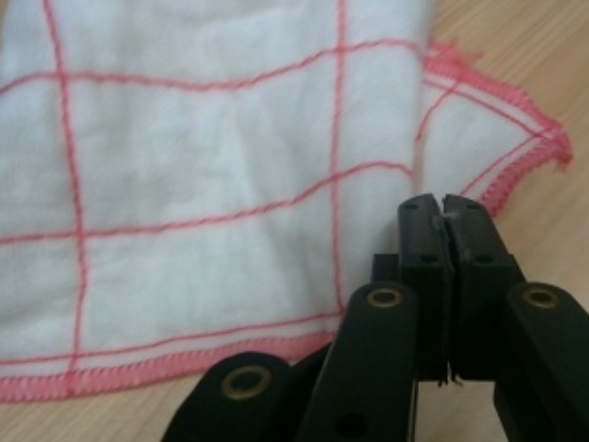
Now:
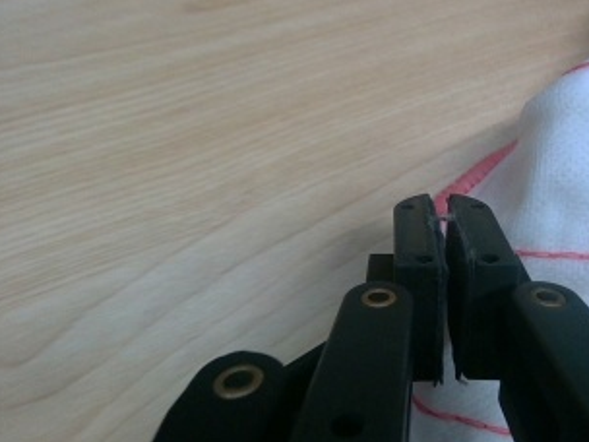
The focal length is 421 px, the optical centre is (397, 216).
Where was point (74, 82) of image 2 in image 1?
out of view
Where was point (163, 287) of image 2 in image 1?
out of view
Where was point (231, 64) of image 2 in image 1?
out of view
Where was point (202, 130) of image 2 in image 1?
out of view
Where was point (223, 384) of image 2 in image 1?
on the gripper
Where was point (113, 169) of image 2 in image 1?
out of view
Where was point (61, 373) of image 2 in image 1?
out of view
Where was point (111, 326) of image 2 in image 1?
out of view
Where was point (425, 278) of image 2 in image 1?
on the gripper
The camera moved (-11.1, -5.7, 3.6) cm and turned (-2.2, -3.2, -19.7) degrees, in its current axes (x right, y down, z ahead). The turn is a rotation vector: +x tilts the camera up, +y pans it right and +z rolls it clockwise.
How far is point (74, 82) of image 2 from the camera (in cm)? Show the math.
Match in image 1: out of view, so can't triangulate
Estimated depth ~ 13.9 cm
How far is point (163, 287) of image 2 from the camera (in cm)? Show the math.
Match in image 1: out of view, so can't triangulate
Estimated depth ~ 11.1 cm
